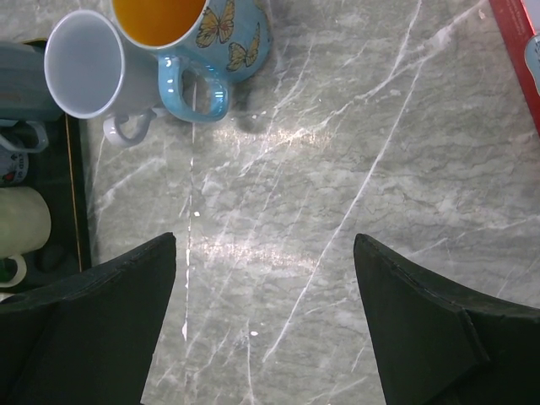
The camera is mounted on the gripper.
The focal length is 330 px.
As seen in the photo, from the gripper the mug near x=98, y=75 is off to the left.
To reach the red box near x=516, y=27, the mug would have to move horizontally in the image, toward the right.
